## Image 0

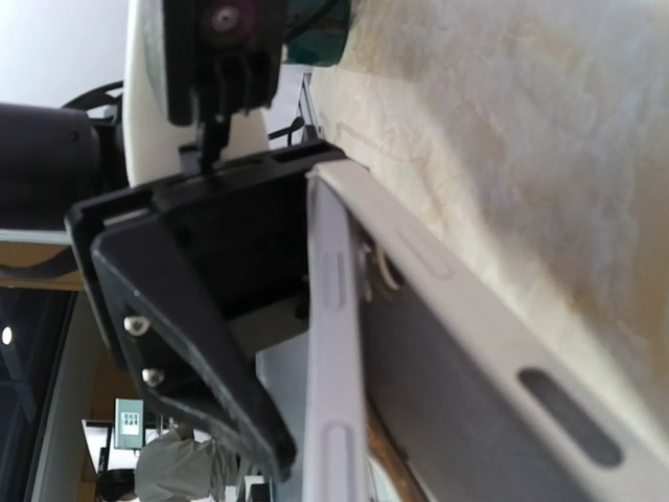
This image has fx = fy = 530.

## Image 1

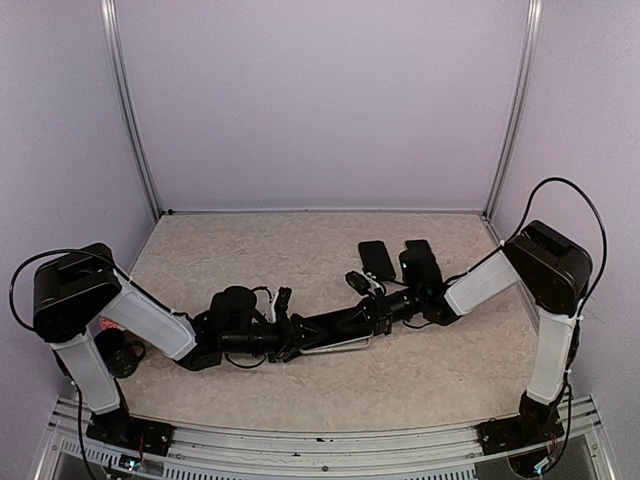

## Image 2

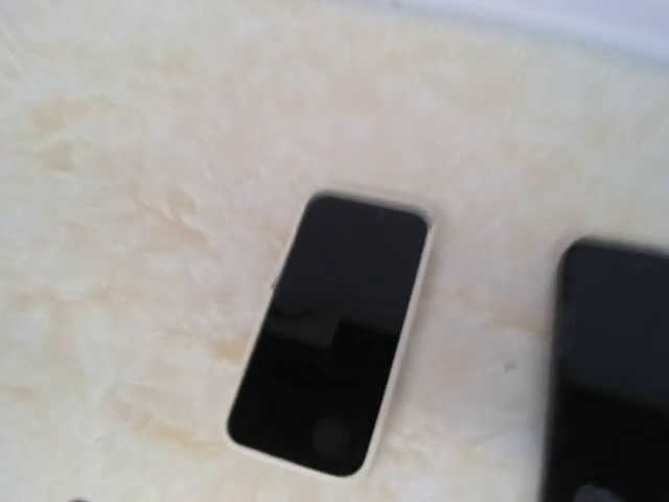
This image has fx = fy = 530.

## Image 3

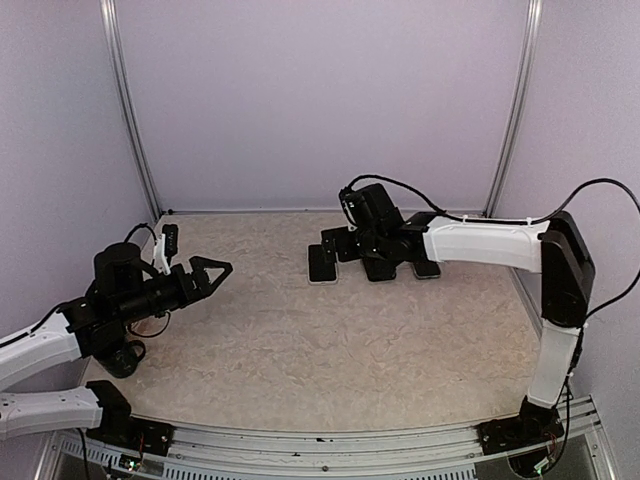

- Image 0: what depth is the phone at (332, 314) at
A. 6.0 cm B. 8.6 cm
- B.
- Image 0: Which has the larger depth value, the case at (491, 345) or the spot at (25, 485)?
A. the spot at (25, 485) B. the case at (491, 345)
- A.
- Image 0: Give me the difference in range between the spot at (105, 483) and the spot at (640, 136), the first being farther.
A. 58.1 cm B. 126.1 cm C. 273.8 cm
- C.
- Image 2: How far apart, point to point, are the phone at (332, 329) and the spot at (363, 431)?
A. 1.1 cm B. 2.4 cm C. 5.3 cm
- C.
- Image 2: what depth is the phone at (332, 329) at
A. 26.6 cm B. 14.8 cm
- A.
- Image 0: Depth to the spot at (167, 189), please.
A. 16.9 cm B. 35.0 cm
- A.
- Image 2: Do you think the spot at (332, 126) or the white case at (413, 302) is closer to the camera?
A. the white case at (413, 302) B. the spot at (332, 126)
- A.
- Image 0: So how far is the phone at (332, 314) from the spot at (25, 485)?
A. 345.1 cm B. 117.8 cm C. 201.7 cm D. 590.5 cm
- D.
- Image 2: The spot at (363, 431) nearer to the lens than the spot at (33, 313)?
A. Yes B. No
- A.
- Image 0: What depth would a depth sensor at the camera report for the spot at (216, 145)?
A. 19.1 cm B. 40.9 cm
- A.
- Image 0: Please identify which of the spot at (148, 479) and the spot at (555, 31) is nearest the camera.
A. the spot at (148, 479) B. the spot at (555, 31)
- B.
